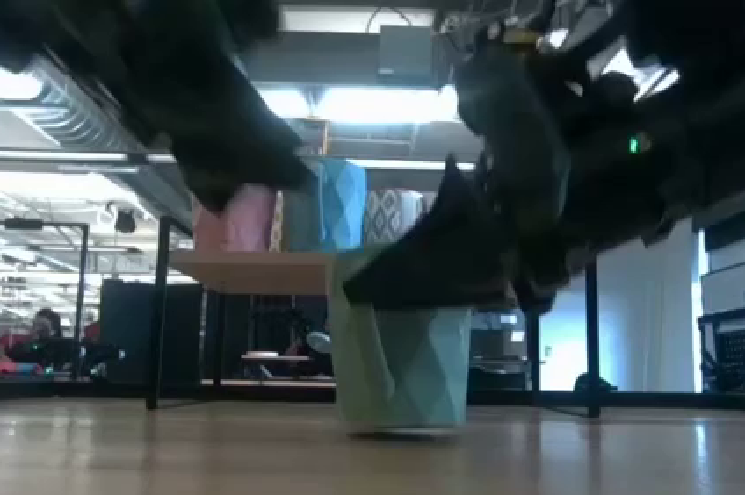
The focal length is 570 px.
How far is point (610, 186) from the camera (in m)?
0.229
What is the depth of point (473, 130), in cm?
17.8
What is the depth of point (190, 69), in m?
0.269
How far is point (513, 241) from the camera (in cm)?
19.2
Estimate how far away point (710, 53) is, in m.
0.271
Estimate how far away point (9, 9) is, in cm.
30.9
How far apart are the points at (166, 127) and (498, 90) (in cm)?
16.4
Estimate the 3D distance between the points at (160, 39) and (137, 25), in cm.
1.3
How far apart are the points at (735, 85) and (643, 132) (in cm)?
3.7
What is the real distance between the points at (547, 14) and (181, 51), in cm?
15.9
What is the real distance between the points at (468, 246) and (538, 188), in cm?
8.4
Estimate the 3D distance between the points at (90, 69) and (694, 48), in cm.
27.9
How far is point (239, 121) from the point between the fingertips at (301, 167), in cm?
3.4
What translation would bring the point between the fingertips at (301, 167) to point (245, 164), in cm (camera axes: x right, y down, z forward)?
-3.2, -0.7, 2.2
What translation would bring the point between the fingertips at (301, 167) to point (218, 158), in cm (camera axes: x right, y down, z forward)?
-4.7, -1.2, 2.8
